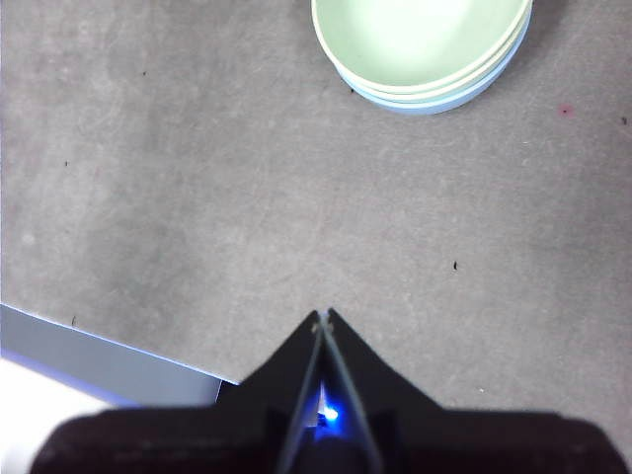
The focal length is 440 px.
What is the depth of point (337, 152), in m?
0.368
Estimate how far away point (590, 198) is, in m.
0.304
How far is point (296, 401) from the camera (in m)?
0.083
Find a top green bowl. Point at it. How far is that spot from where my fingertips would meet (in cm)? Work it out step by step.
Where the fingertips would meet: pixel (323, 321), depth ≈ 13.4 cm
Top green bowl: pixel (398, 46), depth ≈ 35.4 cm
Forward = object depth − fingertip depth = 35.4 − 13.4 = 22.0 cm
Right of the fingertips ≈ 5.9 cm
Down from the fingertips ≈ -17.6 cm
Distance = √(forward² + right² + down²) = √(22.0² + 5.9² + (-17.6)²) = 28.8 cm
